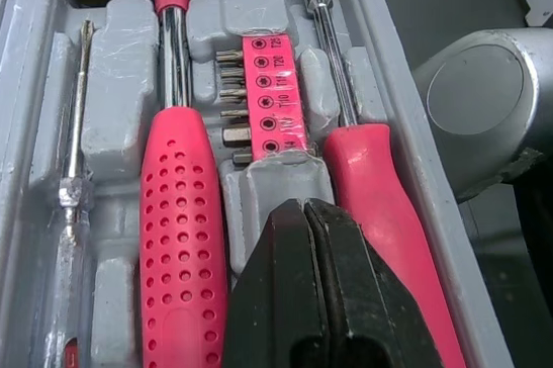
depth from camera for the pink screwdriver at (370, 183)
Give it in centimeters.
10.5

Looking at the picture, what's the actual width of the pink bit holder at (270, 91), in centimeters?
1.6

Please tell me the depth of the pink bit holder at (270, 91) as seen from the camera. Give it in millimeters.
120

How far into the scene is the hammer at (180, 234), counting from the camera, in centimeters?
9.8

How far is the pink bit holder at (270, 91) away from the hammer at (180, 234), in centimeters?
5.0

